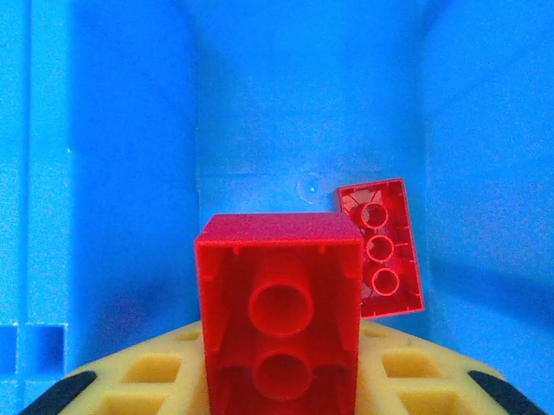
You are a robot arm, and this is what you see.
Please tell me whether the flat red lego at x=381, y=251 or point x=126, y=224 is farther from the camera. the flat red lego at x=381, y=251
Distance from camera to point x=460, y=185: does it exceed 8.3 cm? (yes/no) yes
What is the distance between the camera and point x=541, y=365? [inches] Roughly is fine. around 4 in
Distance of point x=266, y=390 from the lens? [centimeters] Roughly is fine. around 7 cm
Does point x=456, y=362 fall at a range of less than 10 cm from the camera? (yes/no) yes
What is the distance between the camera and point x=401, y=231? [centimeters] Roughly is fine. around 16 cm
